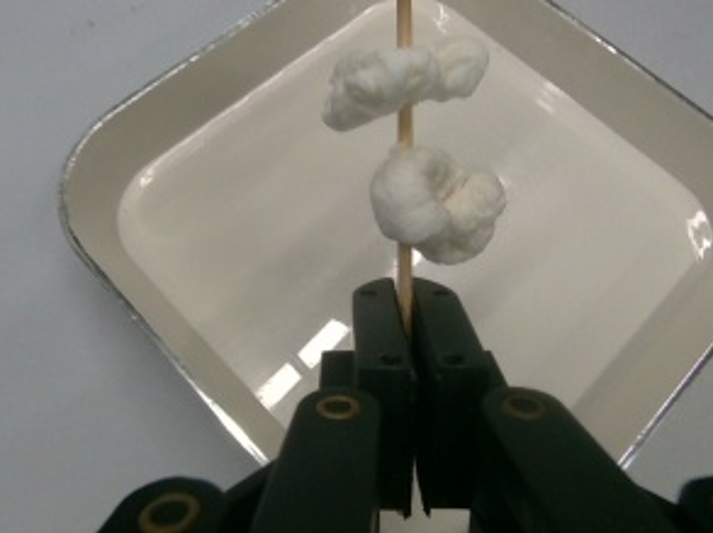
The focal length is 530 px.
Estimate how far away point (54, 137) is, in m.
0.158
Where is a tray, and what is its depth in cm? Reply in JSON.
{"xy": [215, 208], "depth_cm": 14.9}
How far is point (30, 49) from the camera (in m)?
0.169
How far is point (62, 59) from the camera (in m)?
0.168
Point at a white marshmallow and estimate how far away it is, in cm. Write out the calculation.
Position in the image: (436, 200)
Endpoints: (413, 246), (454, 160)
Span in pixels = √((454 − 413)² + (246 − 160)²) = 95 px
Actual span ≈ 1.6 cm
Depth = focal length × actual span ÷ span in pixels = 530 × 1.6 ÷ 95 = 8.9 cm
